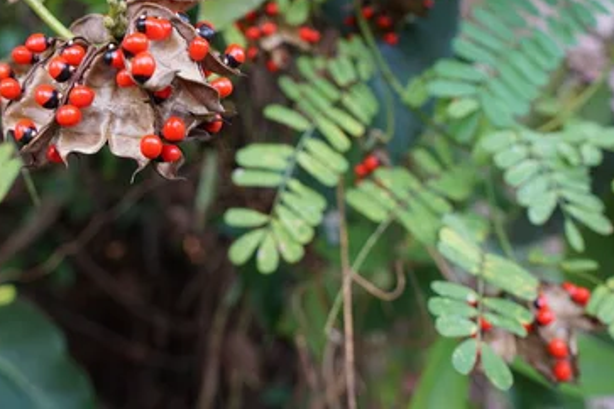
1. Test: the open seed pod near (120, 81) width greater than 30 millimeters? True or false?
True.
2. I'd like the distance from the camera to the open seed pod near (120, 81). (in millimeters) Just the number.
255
